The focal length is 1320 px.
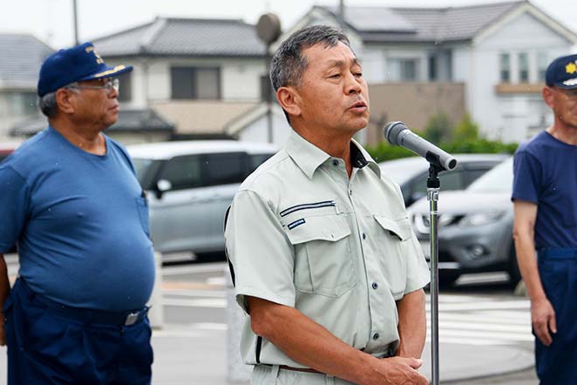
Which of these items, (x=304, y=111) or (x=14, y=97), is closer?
(x=304, y=111)

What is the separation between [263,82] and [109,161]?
58402 millimetres

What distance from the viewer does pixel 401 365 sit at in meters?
3.47

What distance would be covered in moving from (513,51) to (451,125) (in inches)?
223

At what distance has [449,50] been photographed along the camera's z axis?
62.5m

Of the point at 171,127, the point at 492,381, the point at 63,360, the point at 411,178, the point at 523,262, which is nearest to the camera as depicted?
the point at 63,360

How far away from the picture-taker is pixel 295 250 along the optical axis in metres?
3.52

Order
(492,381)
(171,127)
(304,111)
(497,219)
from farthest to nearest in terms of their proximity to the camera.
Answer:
(171,127)
(497,219)
(492,381)
(304,111)

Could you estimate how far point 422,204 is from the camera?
54.6 ft

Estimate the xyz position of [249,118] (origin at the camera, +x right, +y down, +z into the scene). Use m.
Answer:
(-1.69, -3.25, 57.92)

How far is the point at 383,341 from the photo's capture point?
11.7ft

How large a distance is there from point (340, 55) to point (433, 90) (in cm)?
5767

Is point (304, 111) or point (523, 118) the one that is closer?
point (304, 111)

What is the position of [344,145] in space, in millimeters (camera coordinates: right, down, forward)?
(155, -131, 3655)

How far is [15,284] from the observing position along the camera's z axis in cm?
503

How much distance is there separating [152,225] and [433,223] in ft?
58.2

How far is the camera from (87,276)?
194 inches

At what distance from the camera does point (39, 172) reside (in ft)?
16.3

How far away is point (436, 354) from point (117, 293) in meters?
1.50

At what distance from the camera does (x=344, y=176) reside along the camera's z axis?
12.0 ft

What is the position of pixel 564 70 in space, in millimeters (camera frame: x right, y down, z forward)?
(1205, -535, 5762)

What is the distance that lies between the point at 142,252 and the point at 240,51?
5858 cm

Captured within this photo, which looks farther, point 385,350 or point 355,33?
point 355,33
